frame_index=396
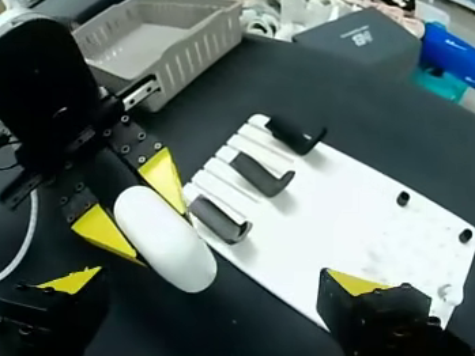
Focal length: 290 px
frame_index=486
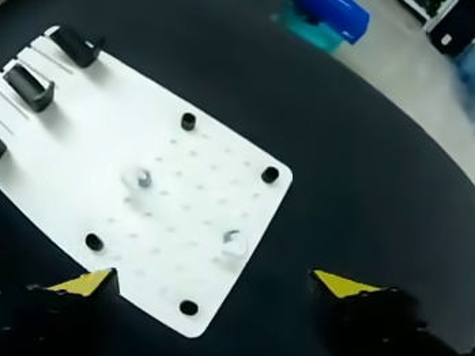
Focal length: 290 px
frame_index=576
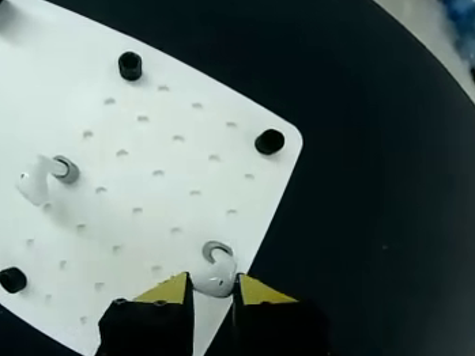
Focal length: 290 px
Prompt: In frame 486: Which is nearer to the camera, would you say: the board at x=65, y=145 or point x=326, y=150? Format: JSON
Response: {"result": "board at x=65, y=145"}

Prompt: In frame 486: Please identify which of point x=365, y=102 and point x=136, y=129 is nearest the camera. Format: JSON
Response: {"result": "point x=136, y=129"}

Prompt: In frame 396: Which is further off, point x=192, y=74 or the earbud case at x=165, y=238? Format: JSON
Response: {"result": "point x=192, y=74"}

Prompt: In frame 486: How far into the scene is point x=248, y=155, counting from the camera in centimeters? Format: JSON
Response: {"result_cm": 24.1}

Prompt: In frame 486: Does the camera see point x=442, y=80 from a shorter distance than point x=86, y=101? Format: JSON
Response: {"result": false}

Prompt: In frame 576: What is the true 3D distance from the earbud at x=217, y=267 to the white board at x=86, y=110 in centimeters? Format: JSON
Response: {"result_cm": 10.0}

